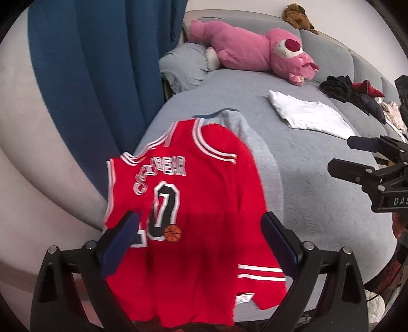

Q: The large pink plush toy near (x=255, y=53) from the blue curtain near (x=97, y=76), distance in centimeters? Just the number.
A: 76.7
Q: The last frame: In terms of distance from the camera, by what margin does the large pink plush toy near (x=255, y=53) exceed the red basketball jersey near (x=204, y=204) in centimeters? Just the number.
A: 42.6
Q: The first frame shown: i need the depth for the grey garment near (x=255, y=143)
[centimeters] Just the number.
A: 25.7
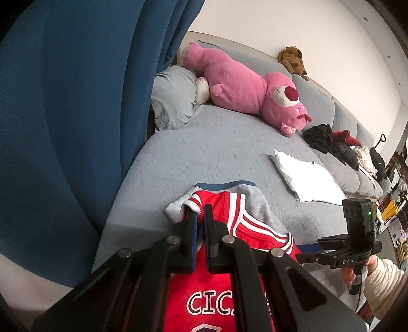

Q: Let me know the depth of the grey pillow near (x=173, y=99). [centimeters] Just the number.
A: 49.2
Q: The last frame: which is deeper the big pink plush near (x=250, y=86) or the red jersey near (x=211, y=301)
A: big pink plush
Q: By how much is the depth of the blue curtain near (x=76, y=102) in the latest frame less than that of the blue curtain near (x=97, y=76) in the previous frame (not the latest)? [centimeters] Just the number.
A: 9.8
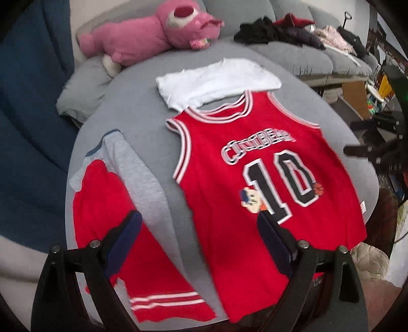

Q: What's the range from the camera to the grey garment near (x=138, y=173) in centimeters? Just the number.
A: 25.0
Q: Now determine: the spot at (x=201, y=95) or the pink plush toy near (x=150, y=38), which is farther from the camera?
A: pink plush toy near (x=150, y=38)
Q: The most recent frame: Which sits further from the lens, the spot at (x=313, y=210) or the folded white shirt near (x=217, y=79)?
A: folded white shirt near (x=217, y=79)
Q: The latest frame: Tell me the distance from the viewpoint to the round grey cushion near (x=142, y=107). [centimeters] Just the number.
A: 37.4
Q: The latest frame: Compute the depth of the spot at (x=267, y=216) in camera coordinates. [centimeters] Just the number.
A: 9.5
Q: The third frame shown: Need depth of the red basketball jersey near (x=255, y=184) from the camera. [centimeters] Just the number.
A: 22.2
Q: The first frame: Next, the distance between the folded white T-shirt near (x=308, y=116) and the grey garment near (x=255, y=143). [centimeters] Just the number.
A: 25.3
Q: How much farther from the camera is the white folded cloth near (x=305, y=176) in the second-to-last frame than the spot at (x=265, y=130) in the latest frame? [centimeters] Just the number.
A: 12.3
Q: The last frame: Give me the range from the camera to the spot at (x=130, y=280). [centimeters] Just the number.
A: 16.1
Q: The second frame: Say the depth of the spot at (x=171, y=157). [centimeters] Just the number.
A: 35.7
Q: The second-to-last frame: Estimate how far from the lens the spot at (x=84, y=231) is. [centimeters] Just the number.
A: 16.4
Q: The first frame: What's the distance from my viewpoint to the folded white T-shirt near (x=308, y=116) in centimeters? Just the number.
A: 34.8
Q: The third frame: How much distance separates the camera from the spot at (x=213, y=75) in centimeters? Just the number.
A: 37.8
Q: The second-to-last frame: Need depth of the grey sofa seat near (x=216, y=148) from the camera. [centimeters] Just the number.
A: 41.7
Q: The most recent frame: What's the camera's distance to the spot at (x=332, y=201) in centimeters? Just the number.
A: 19.4
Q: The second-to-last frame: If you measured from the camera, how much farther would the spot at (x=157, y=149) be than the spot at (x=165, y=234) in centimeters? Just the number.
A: 16.2
